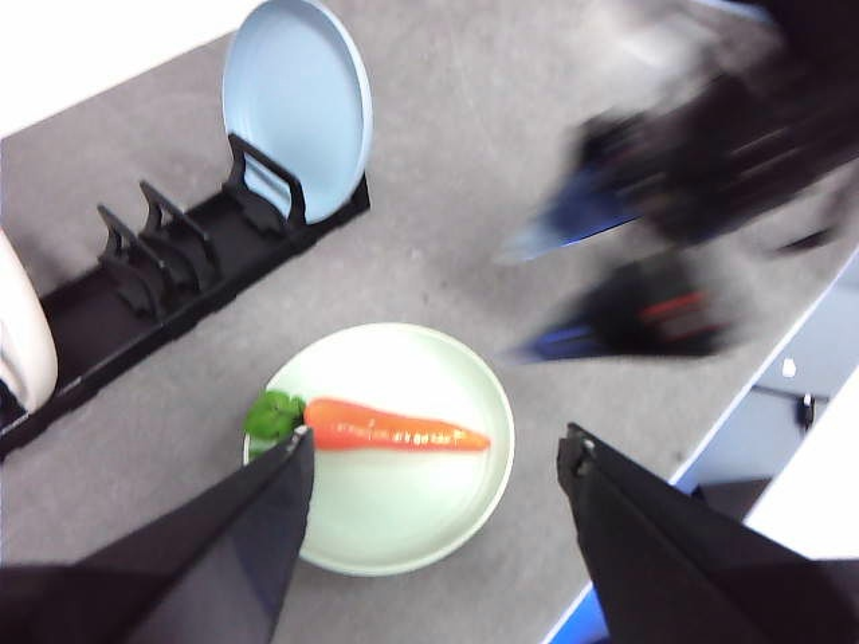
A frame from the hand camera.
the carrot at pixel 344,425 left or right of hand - Left
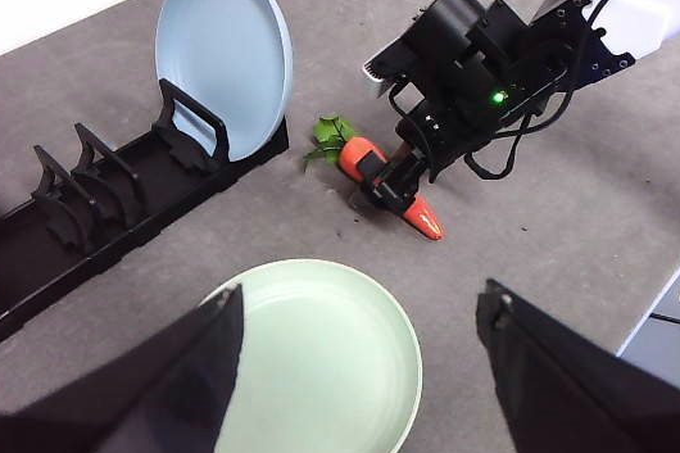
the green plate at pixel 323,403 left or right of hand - Left
